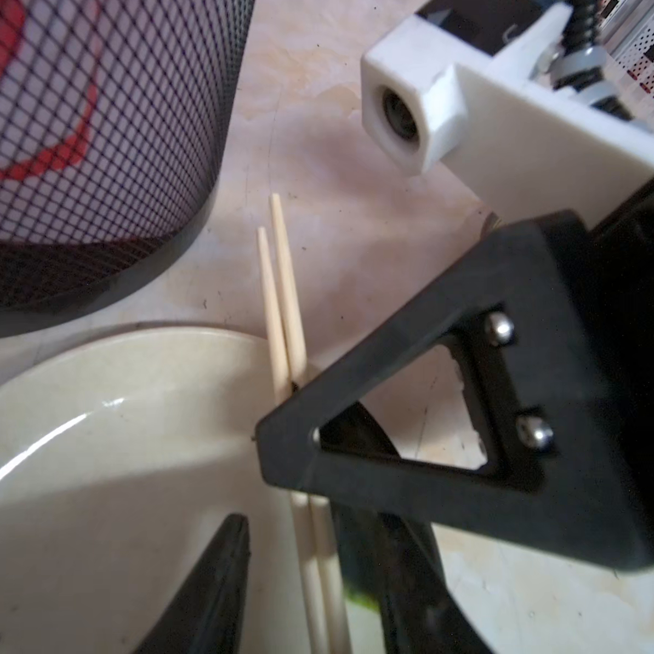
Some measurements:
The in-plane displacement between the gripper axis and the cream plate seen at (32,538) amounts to 3 inches left and 0 inches down.
